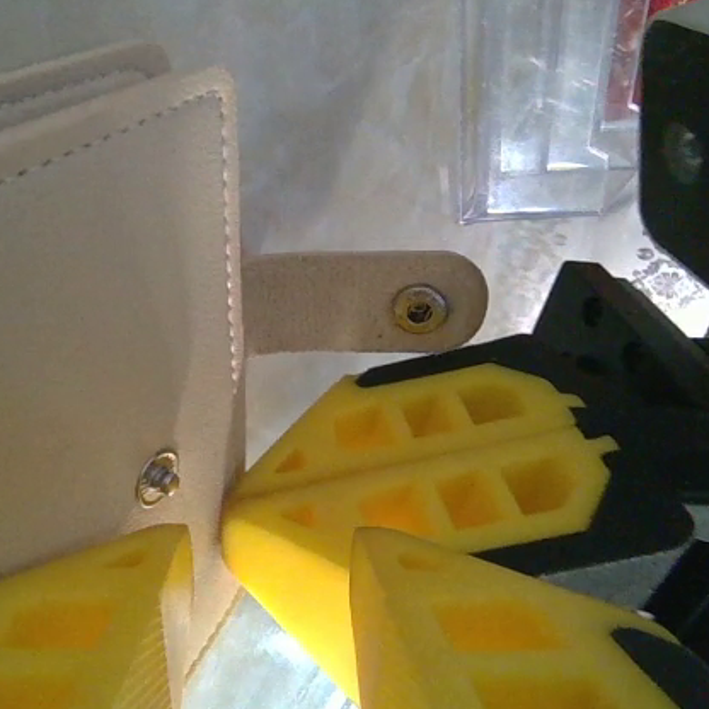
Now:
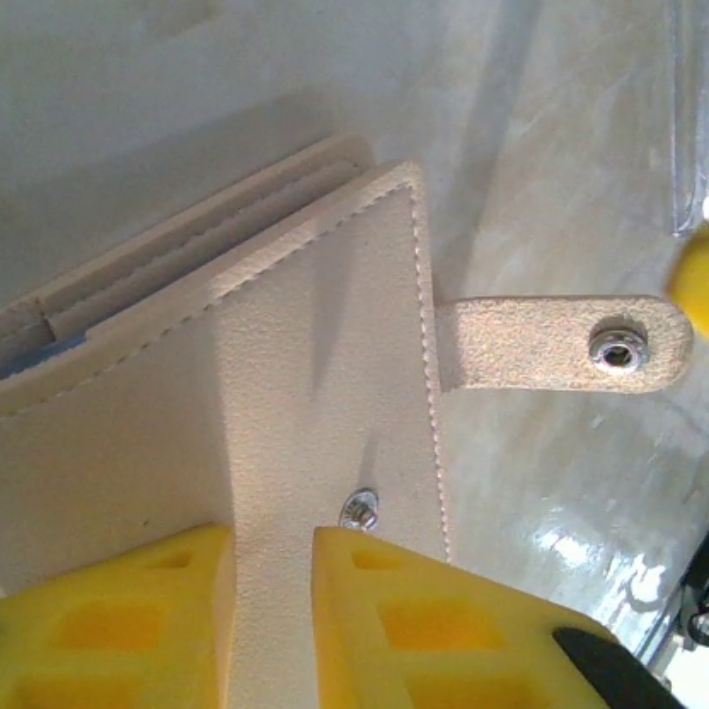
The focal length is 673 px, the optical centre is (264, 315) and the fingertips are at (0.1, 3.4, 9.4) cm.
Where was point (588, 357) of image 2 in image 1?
[392, 316]
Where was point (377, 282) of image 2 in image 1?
[178, 204]
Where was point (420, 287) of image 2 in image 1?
[227, 219]
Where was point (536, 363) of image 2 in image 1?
[341, 324]
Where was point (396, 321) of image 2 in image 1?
[193, 254]
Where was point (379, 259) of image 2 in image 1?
[181, 177]
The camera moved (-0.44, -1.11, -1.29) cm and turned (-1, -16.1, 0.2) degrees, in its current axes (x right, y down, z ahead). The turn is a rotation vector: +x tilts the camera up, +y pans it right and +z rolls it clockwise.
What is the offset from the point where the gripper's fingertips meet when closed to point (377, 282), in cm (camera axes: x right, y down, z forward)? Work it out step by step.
Match in image 1: (178, 204)
Lens distortion: small
Without the rotation = (178, 204) rotated by (1, 16.1, -0.2) degrees = (368, 191)
Shift in y = 191 - 282 = -91 px
Pixels from centre = 191 - 315 = -124 px
Depth = (focal length * move down - pixels from centre * move ahead) / shift = (673 * (-1.11) - (-124) * (-1.29)) / (-91) = (-747.03 - 159.96) / (-91) = -906.99 / (-91) = 10.0 cm
Right of the camera = (x - centre x) * depth / focal length = (377 - 264) * 10.0 / 673 = 1.7 cm
Down from the camera = (y - centre y) * depth / focal length = (282 - 315) * 10.0 / 673 = -0.5 cm
Offset = (right, down, depth) - fingertips = (1.7, -0.5, 10.0) - (0.1, 3.4, 9.4) = (1.6, -3.9, 0.6) cm
Is that point where the fingertips would close? no
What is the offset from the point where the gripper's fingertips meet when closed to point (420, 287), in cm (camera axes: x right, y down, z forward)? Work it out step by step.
Match in image 1: (227, 219)
Lens distortion: small
Without the rotation = (227, 219) rotated by (1, 16.1, -0.2) degrees = (419, 204)
Shift in y = 204 - 287 = -83 px
Pixels from centre = 204 - 315 = -111 px
Depth = (focal length * move down - pixels from centre * move ahead) / shift = (673 * (-1.11) - (-111) * (-1.29)) / (-83) = (-747.03 - 143.19) / (-83) = -890.22 / (-83) = 10.7 cm
Right of the camera = (x - centre x) * depth / focal length = (420 - 264) * 10.7 / 673 = 2.5 cm
Down from the camera = (y - centre y) * depth / focal length = (287 - 315) * 10.7 / 673 = -0.4 cm
Offset = (right, down, depth) - fingertips = (2.5, -0.4, 10.7) - (0.1, 3.4, 9.4) = (2.4, -3.8, 1.3) cm
Is that point where the fingertips would close? no
